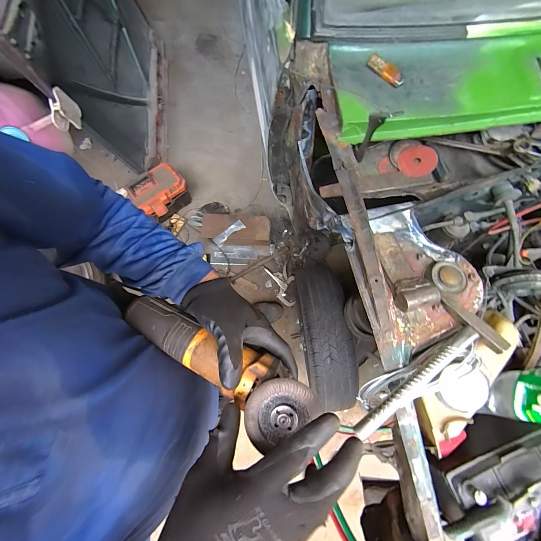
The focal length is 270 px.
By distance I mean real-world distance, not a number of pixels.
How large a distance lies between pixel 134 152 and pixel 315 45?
1.228m

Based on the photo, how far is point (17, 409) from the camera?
170 millimetres

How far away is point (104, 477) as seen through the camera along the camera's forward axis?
236 mm

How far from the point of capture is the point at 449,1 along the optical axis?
1.659ft

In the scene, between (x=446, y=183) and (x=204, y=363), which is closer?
(x=204, y=363)

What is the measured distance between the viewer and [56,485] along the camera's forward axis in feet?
0.641

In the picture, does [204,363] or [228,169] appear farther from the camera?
[228,169]

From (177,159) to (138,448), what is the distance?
1.781 meters

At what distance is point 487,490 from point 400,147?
68.0 centimetres

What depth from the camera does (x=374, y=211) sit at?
0.574 m

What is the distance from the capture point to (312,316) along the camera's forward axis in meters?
0.830

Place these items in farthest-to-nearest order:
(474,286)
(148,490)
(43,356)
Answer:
(474,286) → (148,490) → (43,356)

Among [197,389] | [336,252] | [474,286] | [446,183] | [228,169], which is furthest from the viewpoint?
[228,169]

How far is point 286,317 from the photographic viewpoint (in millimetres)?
1431

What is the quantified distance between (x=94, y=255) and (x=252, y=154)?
1643mm

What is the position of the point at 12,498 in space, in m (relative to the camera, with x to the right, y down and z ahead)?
(-0.162, 0.143, 0.166)

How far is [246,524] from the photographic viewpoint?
0.202 m

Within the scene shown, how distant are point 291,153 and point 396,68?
333 millimetres

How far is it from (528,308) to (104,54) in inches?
78.90

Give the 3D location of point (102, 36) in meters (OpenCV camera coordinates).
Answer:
(-0.828, -1.153, 1.306)

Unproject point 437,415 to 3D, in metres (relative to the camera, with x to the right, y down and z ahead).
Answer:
(0.276, 0.241, 0.441)

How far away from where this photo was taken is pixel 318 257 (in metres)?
1.466

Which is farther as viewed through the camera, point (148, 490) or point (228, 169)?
point (228, 169)
